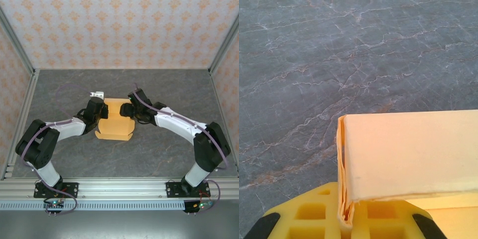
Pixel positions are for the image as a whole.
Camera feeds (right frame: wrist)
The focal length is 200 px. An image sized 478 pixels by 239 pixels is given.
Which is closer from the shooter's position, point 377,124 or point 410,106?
point 377,124

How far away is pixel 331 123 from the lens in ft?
0.67

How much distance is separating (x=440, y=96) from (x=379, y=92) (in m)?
0.08

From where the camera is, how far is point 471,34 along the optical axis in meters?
0.32

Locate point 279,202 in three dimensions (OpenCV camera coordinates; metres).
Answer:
(-0.067, 0.070, 0.159)

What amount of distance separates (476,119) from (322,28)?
24.8 cm

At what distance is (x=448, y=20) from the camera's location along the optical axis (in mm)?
333

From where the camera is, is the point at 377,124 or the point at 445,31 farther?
the point at 445,31

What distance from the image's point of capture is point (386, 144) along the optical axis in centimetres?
8.1

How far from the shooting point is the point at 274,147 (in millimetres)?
181

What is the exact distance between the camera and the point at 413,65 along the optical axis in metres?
0.27

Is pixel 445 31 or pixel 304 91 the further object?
pixel 445 31

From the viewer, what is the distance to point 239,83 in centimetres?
21.0

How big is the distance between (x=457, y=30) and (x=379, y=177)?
334 millimetres

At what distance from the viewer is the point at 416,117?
9.2 centimetres

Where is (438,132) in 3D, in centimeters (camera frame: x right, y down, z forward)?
(3.4, 0.5, 8.7)

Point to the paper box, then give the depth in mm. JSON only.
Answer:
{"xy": [425, 149], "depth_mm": 81}
